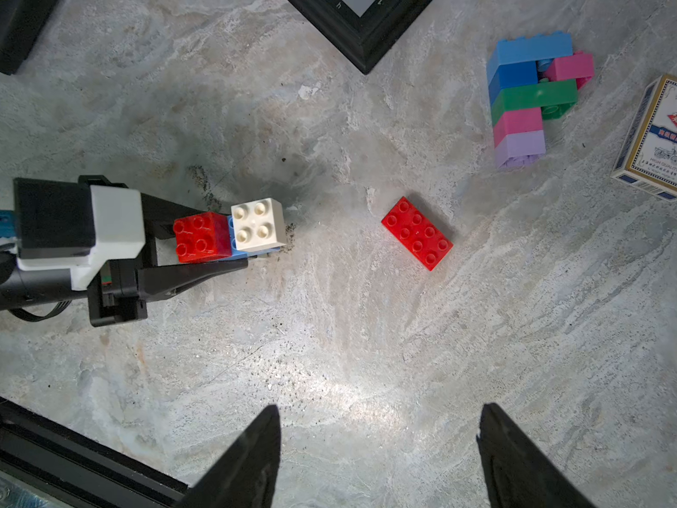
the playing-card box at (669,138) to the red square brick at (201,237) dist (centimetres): 40.2
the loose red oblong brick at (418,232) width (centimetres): 3.1
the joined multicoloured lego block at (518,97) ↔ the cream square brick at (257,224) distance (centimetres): 24.3
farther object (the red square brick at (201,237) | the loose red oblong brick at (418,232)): loose red oblong brick
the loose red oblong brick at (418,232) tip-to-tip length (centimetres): 6.3
